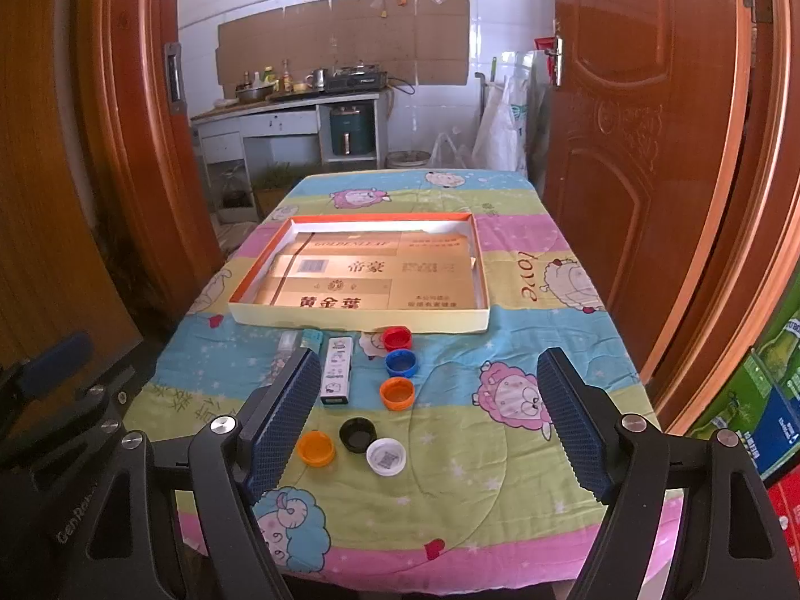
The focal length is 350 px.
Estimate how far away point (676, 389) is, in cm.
57.6
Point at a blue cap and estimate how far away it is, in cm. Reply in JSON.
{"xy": [401, 361], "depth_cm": 33.3}
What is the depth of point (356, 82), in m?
1.630
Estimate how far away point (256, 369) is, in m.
0.320
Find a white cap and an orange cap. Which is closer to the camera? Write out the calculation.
White cap: pixel (386, 455), depth ≈ 24.3 cm
Orange cap: pixel (398, 391), depth ≈ 30.0 cm
Compare the depths: 24.3 < 30.0
Closer to the camera: white cap
